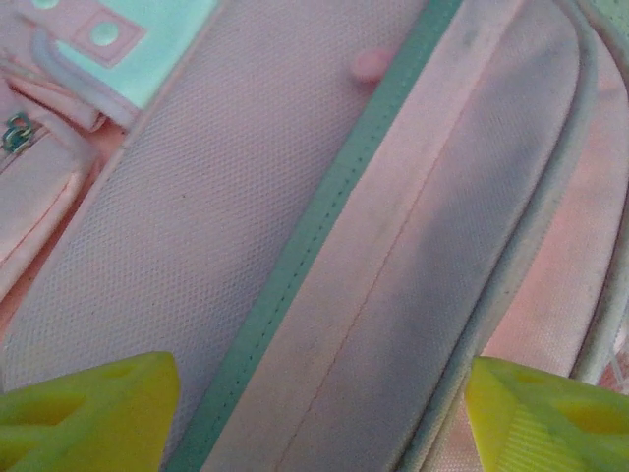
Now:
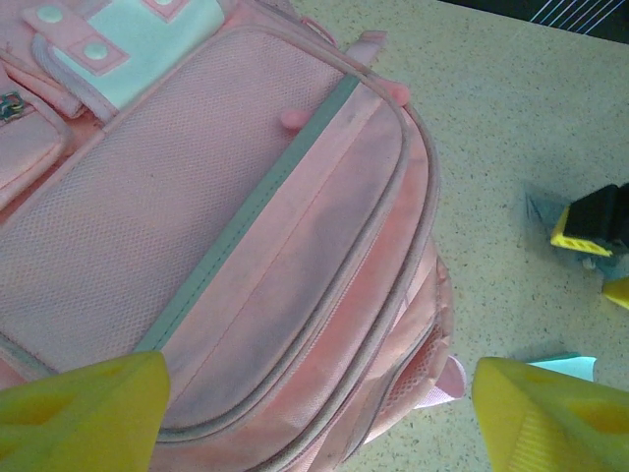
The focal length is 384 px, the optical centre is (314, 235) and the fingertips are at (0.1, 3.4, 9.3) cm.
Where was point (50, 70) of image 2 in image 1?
[56, 74]
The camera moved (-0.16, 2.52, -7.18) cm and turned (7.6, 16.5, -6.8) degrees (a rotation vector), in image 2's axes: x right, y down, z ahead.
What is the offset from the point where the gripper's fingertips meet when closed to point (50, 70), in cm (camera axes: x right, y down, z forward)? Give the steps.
In image 1: (56, 74)
Lens distortion: small
Corrected for the turn = (56, 74) rotated by (-7.6, -16.5, 6.8) degrees = (-99, 54)
Disparity in x = -99 − 50 = -149 px
Pixels from centre = -99 − 314 = -413 px
Depth = (focal length × move right − pixels from centre × move ahead) / disparity = (384 × (-0.16) − (-413) × (-7.18)) / (-149) = (-61.44 − 2965.34) / (-149) = -3026.78 / (-149) = 20.3 cm
Right of the camera ≈ -14.2 cm
Down from the camera ≈ -8.9 cm
From the fingertips = (right, down, depth) − fingertips = (-14.2, -8.9, 20.3) − (0.1, 3.4, 9.3) = (-14.3, -12.3, 11.0) cm
Between the fingers? no
